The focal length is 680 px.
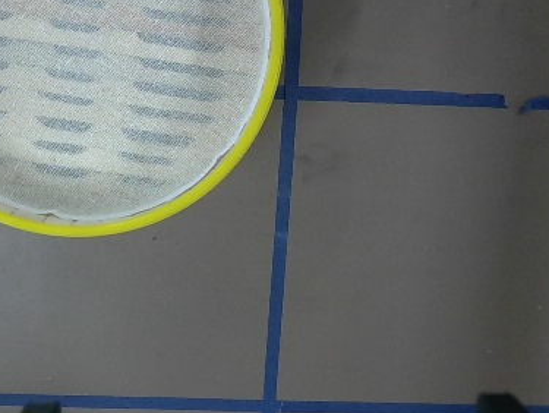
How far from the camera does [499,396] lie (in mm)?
148

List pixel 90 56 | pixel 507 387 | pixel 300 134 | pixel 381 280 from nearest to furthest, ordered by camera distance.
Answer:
pixel 90 56 < pixel 300 134 < pixel 381 280 < pixel 507 387

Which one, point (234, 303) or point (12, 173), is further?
point (234, 303)

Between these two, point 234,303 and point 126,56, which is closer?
point 126,56

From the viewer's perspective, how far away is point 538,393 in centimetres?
54.9

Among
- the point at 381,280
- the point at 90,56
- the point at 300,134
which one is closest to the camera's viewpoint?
the point at 90,56

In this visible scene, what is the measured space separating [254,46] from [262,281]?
0.196 metres

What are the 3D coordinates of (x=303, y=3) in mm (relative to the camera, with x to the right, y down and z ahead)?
(20, -138, 457)

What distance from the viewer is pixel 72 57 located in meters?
0.365

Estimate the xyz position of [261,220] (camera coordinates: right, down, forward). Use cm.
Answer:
(-1.0, 1.0, 49.1)

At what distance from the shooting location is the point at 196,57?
371 millimetres

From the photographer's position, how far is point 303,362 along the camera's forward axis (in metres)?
0.522

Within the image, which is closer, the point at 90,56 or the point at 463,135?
the point at 90,56

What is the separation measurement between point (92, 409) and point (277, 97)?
271 mm

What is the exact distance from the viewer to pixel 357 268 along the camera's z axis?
50.8 cm

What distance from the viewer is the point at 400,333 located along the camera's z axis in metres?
0.524

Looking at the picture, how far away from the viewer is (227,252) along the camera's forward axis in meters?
0.494

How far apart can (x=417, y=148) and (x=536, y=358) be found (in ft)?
0.624

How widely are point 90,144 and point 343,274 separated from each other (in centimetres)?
22.0

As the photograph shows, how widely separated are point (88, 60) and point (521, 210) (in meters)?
0.329

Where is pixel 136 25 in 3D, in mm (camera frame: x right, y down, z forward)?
(-76, -100, 364)

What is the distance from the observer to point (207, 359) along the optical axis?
0.512 m

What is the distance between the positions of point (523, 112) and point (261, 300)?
23.2 centimetres
